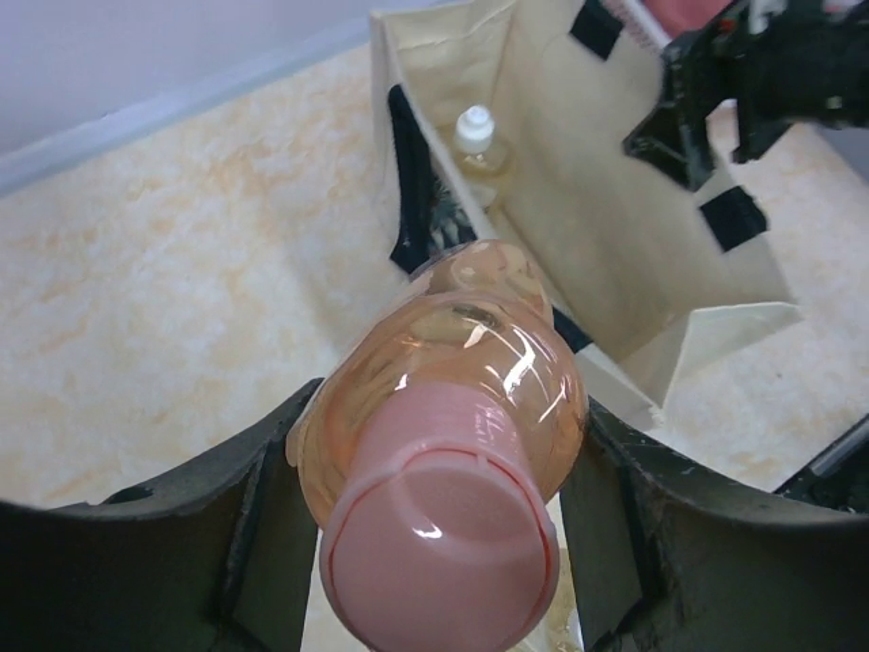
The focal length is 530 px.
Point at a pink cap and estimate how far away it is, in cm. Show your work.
Position in the image: (439, 556)
Edges: (331, 516), (547, 516)
Size in pixels = 547 − 331 = 216 px
True size ≈ 3.3 cm
Depth = focal length × true size ÷ size in pixels = 530 × 3.3 ÷ 216 = 8.1 cm
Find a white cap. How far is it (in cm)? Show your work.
Position in the image: (475, 125)
Edges: (474, 105), (474, 154)
Size in pixels = 154 − 105 = 49 px
True size ≈ 3.8 cm
Depth = focal length × true size ÷ size in pixels = 530 × 3.8 ÷ 49 = 41.1 cm
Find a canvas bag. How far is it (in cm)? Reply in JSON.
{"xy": [666, 275], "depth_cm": 42.4}
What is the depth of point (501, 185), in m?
0.478
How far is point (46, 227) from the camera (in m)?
0.567
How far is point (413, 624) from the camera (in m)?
0.080
